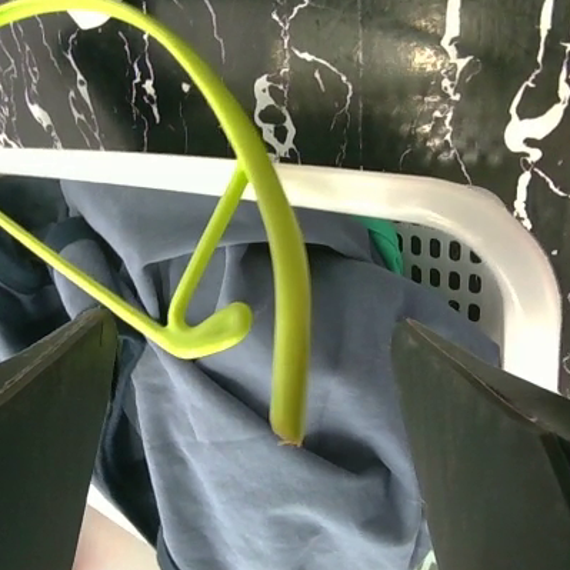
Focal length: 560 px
Input: Would pulling the white perforated basket seen at x=497, y=266 to the left bring it closer to the centre of the photo?
Output: yes
Input: Would the white perforated basket seen at x=497, y=266 get closer to the centre if the camera's view shifted left?
Output: no
